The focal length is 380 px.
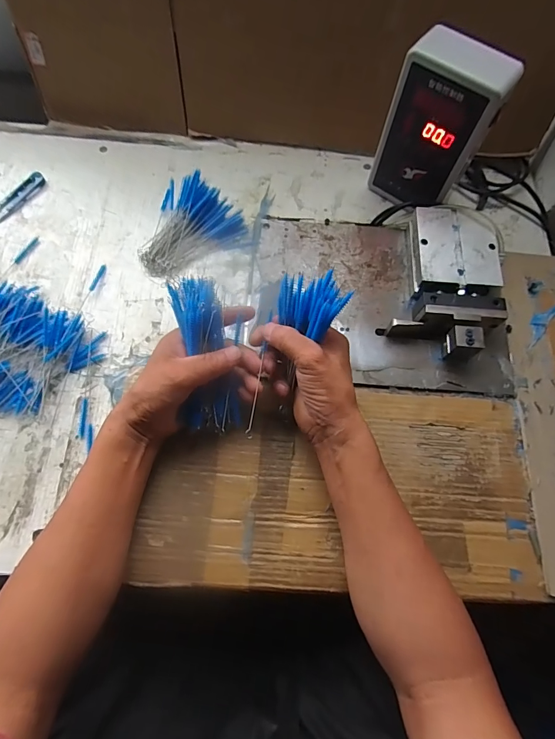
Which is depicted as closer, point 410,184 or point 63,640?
point 63,640

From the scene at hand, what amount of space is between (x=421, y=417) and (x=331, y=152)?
0.423 meters

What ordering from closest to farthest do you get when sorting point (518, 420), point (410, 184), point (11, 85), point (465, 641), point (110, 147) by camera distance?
point (465, 641) < point (518, 420) < point (410, 184) < point (110, 147) < point (11, 85)

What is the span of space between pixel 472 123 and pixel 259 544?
493 mm

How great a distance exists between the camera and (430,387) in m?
0.441

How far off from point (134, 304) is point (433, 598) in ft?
1.446

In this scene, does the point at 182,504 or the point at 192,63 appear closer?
the point at 182,504

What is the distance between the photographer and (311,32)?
1.670 feet

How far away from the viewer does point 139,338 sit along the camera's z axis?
0.461 metres

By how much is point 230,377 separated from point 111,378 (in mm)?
154

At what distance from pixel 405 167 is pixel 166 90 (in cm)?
35.8

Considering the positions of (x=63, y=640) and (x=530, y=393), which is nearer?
(x=63, y=640)

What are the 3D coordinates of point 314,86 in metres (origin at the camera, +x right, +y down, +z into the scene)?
(0.053, -0.407, 0.547)

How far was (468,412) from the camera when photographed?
17.16 inches

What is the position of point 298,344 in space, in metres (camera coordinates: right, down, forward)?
(0.019, -0.023, 0.343)

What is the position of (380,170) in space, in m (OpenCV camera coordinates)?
(0.141, -0.274, 0.522)

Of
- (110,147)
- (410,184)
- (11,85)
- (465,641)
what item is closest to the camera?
(465,641)

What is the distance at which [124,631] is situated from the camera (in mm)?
452

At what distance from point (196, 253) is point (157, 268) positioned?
54 mm

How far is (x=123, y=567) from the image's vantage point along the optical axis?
359mm

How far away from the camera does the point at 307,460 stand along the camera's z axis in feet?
1.346

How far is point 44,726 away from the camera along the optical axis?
0.293 meters

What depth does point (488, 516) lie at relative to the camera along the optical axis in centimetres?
40.1
